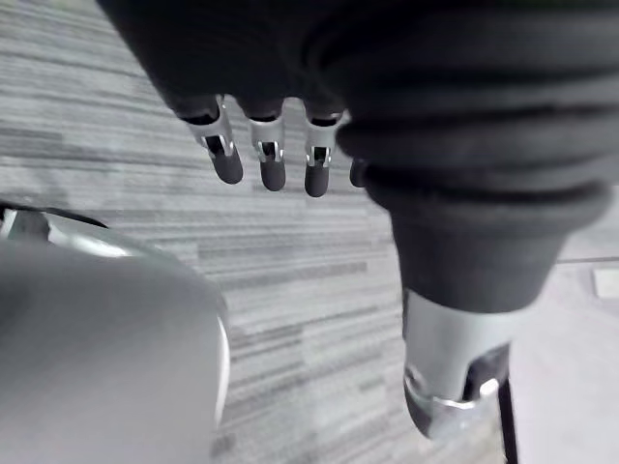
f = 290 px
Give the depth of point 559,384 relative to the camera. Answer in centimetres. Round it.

89 cm

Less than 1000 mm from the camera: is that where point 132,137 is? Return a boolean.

True

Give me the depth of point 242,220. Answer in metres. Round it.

0.61 m

